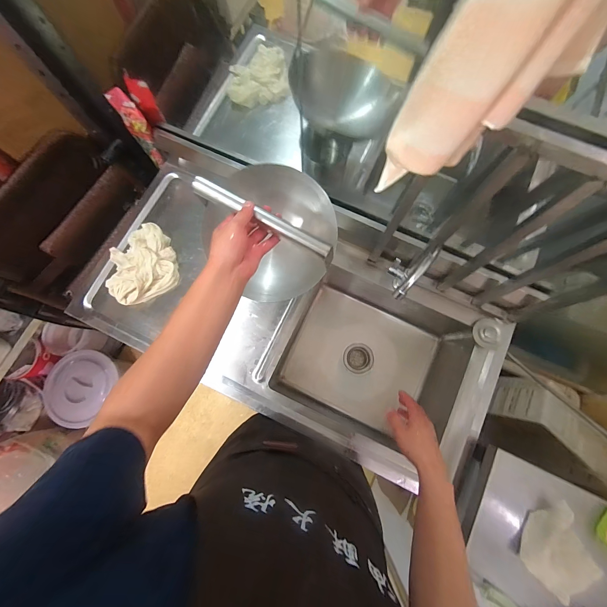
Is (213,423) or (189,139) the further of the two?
(213,423)

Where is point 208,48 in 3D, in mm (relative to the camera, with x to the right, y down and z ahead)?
(-385, -1030, 1134)

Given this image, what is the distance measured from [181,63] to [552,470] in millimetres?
2107

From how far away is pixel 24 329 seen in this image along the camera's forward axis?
1.06 m

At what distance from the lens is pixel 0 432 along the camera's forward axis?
130.8 centimetres

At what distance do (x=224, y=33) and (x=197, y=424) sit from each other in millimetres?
1748

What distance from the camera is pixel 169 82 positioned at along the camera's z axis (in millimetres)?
1099

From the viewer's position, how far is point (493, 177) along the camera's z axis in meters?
0.46

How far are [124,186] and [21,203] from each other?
0.31 meters

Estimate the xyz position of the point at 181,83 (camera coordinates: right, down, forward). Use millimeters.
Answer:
(-494, -888, 1133)

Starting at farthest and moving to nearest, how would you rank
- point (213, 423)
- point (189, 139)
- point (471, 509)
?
point (213, 423), point (189, 139), point (471, 509)

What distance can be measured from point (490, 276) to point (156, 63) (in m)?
1.34

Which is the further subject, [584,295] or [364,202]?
[364,202]

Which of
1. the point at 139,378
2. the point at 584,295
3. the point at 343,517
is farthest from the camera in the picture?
the point at 584,295

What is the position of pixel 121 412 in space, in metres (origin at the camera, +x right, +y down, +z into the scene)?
(-0.216, 0.130, 0.334)

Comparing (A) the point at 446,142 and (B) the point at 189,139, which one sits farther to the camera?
(B) the point at 189,139

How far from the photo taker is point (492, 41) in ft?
0.88

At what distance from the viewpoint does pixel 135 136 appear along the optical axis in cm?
84.3

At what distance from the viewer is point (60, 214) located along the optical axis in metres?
0.96

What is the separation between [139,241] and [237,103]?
579mm

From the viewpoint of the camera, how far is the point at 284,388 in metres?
0.95

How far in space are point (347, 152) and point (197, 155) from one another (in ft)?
1.63

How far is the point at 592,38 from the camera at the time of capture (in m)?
0.28
